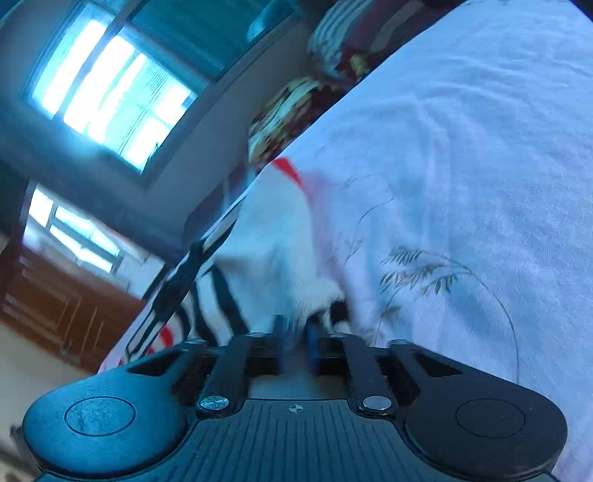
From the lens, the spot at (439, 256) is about 13.1 cm away.
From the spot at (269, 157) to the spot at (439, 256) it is 108.9 cm.
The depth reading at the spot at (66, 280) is 180.8 cm.
